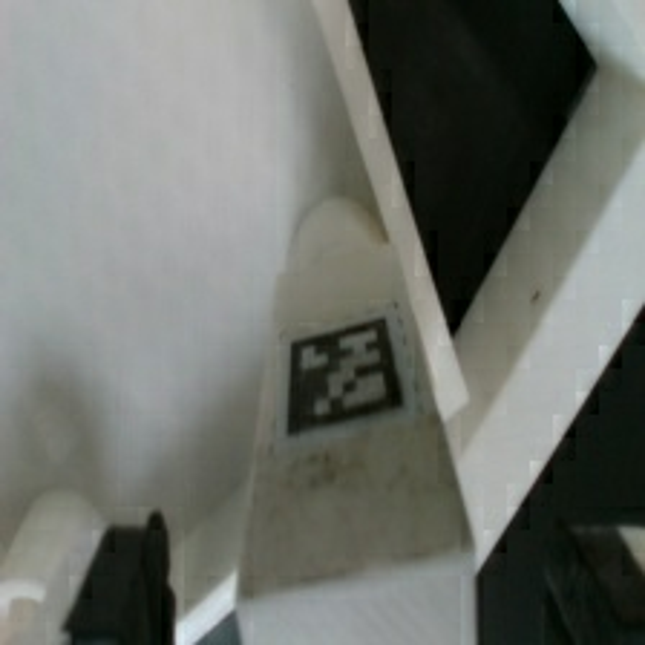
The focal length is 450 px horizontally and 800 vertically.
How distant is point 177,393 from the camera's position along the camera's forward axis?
0.16 meters

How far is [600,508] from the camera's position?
0.17 m

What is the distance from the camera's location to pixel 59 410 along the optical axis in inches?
6.13

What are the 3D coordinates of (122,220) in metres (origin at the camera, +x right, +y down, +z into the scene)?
(-0.063, -0.017, 0.141)

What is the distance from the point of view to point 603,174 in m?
0.12

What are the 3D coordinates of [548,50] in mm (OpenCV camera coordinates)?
(63, -43, 130)

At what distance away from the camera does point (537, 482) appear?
0.17 m

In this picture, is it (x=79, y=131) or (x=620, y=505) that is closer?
(x=79, y=131)

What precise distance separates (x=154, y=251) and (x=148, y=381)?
0.03m

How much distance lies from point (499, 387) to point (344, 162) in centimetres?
5.8

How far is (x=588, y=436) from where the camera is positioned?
0.540 ft

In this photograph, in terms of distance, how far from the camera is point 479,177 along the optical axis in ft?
0.46

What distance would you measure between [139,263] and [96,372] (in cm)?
2.8

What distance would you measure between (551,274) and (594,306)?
0.038ft

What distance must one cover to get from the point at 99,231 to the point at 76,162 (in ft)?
0.04

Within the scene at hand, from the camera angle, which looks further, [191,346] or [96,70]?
[191,346]

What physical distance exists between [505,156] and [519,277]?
21 millimetres

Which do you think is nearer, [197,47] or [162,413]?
[197,47]

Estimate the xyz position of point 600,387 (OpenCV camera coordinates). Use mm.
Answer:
(96, 14, 160)

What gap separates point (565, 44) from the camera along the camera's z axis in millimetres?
130

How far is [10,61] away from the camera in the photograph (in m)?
0.13
